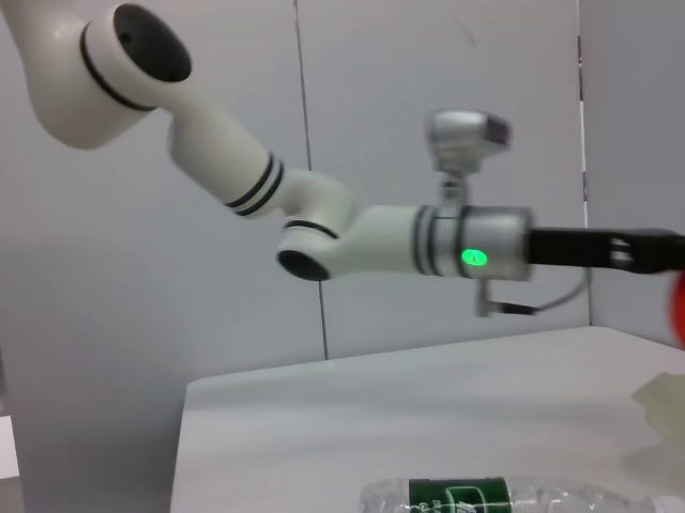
(1) What depth does the camera see pixel x=79, y=112 at?
Solution: ~49.1 cm
(2) Can you tell how far pixel x=103, y=22 is from the camera?
Solution: ~47.2 cm
(3) Any idea how far pixel x=79, y=112 is from pixel x=517, y=345?
Solution: ~65.1 cm
(4) What's the distance between pixel x=103, y=22 and pixel x=639, y=43?
Solution: ~65.3 cm
(5) distance from camera to pixel x=225, y=371?
Solution: ~89.3 cm
(6) Distance from camera to pixel x=639, y=43: does it exceed 160 cm? Yes or no?
Solution: no
(7) How far is it from pixel x=225, y=371 over to pixel x=15, y=211?
Solution: ~33.5 cm
